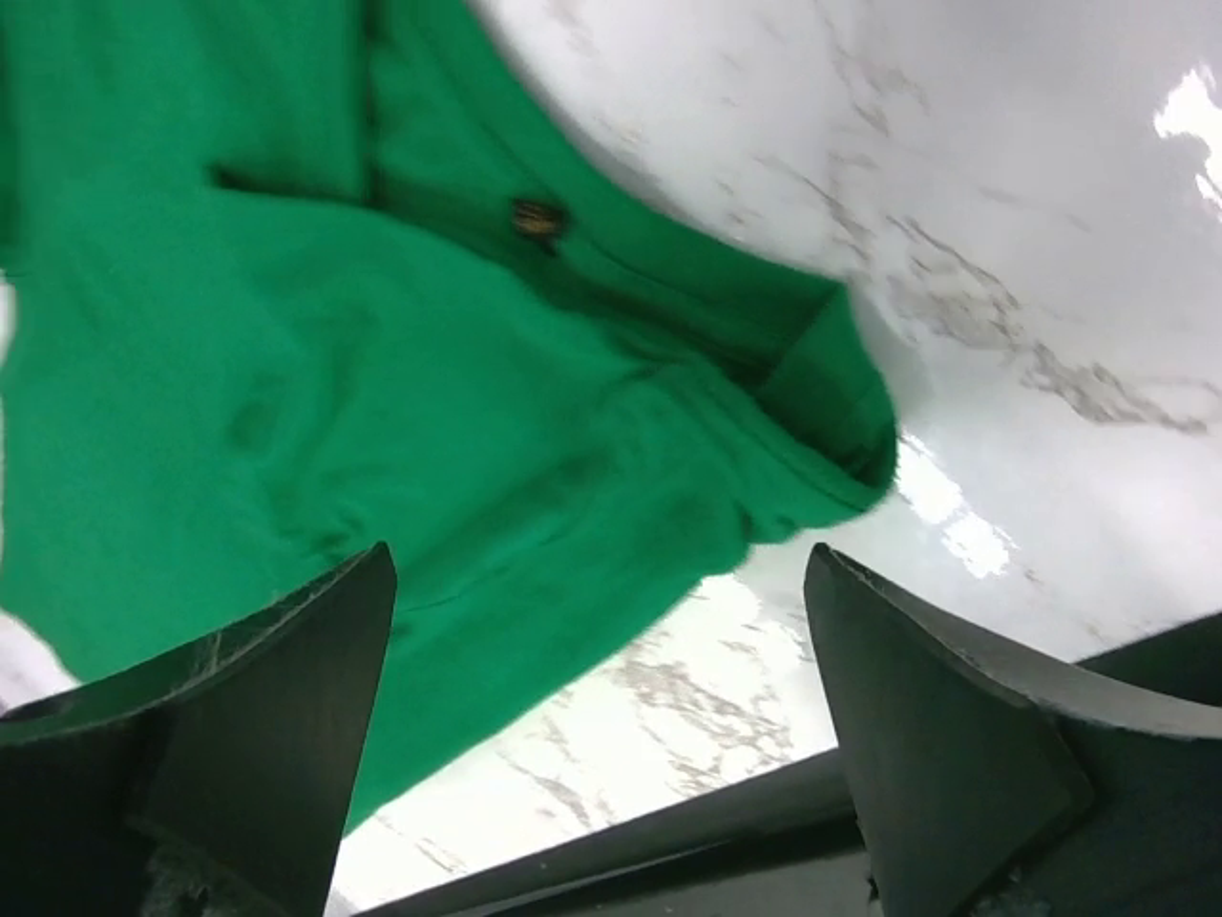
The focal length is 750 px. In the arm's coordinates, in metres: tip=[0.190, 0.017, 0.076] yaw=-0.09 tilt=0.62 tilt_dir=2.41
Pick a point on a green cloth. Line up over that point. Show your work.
Green cloth: at (298, 352)
Where the gripper would land: (686, 469)
Offset right in the image ~ -0.161 m
Offset up in the image ~ -0.007 m, ignoring height (the point only appears above the landing spot because of the viewpoint)
Image right, in the arm's axes = (cos(yaw), sin(yaw)) = (cos(-0.09), sin(-0.09)) = (0.996, -0.090)
Image up, in the arm's axes = (-sin(yaw), cos(yaw)) = (0.090, 0.996)
Move = offset right * image right + offset up * image up = -0.161 * (0.996, -0.090) + (-0.007) * (0.090, 0.996) = (-0.161, 0.008) m
Goal = tip + move = (0.190, 0.017) + (-0.161, 0.008) = (0.029, 0.025) m
Length of the move = sqrt((-0.161)**2 + 0.008**2) = 0.161 m
Lined up before the move (within 0.02 m)? 0.161 >= 0.02, so no
